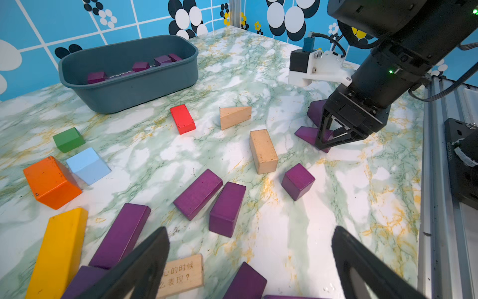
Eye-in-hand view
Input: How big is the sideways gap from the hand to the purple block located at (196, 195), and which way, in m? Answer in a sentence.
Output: The left-right offset of the purple block located at (196, 195) with respect to the end effector is 0.064m to the left.
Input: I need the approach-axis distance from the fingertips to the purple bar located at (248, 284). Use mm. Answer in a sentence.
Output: The axial distance from the jaws to the purple bar located at (248, 284) is 24mm.
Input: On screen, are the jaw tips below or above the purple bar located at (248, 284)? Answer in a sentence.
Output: The jaw tips appear above the purple bar located at (248, 284) in the photo.
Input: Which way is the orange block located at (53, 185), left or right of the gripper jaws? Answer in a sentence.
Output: The side of the gripper that the orange block located at (53, 185) is on is the left.
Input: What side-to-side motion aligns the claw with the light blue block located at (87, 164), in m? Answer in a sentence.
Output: Lining my fingers up with the light blue block located at (87, 164) takes a sideways move of 0.209m to the left.
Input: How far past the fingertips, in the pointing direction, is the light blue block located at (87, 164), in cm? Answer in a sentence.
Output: The approach-axis offset between the TCP and the light blue block located at (87, 164) is 11.9cm.
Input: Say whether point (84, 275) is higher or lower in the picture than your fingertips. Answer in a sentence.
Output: In the picture, point (84, 275) appears lower than the fingertips.
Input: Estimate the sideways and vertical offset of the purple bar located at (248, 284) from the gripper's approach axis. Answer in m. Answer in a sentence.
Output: To line the gripper up with the purple bar located at (248, 284) in its own frame, it should move 0.001m to the right and 0.104m down.
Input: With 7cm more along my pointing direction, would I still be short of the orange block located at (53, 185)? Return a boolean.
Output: True
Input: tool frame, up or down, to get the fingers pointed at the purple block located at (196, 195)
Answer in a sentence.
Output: In the gripper's own frame, pointing straight at the purple block located at (196, 195) requires the gripper to move down.
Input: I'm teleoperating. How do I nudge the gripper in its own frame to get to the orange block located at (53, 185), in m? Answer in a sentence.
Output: Measured from the fingertips in the gripper's own frame, the orange block located at (53, 185) lies 0.230m to the left, 0.047m down and 0.093m forward.
